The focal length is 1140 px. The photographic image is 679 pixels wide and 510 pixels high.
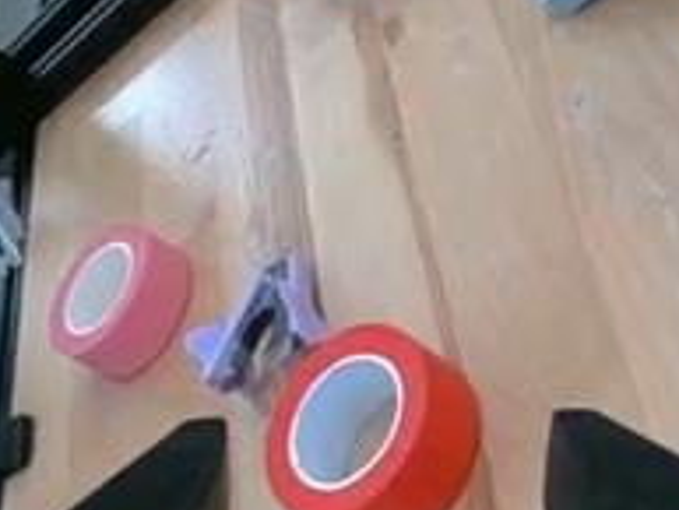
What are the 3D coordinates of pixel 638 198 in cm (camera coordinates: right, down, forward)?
(8.4, -1.6, 32.7)

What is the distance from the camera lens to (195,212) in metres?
0.489

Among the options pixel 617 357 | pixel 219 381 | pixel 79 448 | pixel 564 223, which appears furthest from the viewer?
pixel 79 448

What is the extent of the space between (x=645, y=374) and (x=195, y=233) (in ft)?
0.768

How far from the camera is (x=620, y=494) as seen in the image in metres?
0.088

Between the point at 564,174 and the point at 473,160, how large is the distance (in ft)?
0.133

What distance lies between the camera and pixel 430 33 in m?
0.435

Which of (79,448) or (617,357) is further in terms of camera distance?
(79,448)

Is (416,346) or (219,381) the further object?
(219,381)

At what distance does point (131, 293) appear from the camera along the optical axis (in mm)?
443

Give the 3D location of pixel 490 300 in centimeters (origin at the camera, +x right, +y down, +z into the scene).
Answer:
(4.5, 1.4, 34.6)

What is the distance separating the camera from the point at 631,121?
34.4cm

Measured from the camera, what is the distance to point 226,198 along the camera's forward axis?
47.8cm

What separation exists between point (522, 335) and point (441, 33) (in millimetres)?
145

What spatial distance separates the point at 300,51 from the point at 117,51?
0.175 meters

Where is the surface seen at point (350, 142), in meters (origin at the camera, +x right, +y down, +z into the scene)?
(0.003, -0.043, 0.437)

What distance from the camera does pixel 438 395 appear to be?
12.42 inches

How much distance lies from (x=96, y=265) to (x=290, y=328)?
12.2 centimetres

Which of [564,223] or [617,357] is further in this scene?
[564,223]

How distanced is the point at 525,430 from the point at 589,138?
0.094 metres

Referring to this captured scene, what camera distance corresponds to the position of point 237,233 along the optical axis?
460 millimetres

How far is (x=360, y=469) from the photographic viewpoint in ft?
1.026

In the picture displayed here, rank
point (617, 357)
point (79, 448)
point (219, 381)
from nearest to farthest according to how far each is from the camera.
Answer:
point (617, 357) < point (219, 381) < point (79, 448)
